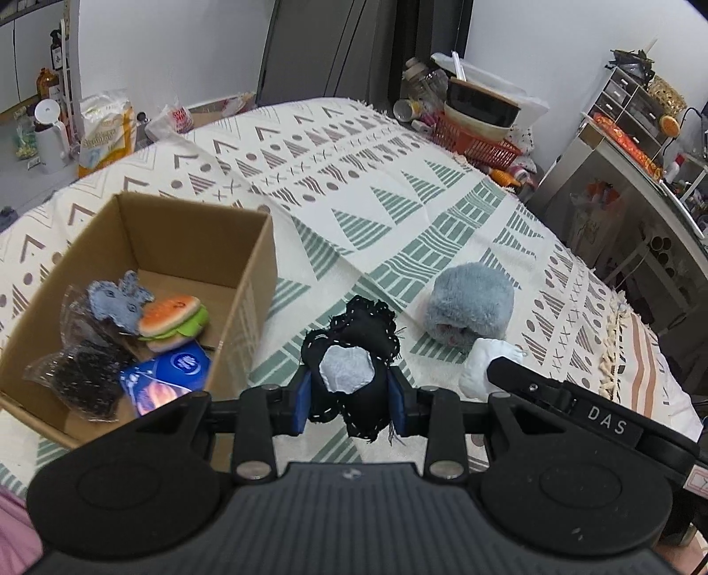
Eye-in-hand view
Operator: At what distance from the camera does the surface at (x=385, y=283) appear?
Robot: 13.4 inches
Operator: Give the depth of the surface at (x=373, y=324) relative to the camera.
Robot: 6.0 inches
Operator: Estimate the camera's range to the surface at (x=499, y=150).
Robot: 23.5 inches
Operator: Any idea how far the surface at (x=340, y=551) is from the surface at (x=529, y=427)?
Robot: 2.6 inches
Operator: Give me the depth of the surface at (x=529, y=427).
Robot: 3.1 inches
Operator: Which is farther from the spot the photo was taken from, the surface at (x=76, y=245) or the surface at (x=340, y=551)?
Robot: the surface at (x=76, y=245)
